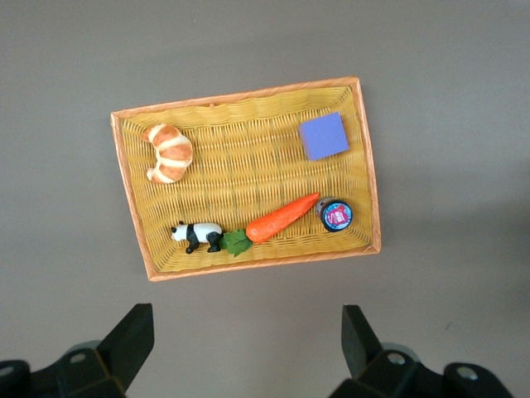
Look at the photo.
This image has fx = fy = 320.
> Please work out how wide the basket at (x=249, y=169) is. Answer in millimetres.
280 millimetres.
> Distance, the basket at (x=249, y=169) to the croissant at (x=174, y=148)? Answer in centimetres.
13.3 centimetres.
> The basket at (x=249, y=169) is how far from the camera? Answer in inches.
22.4 inches.
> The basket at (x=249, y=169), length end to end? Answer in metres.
0.399 metres.
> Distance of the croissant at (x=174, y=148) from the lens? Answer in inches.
20.5 inches.
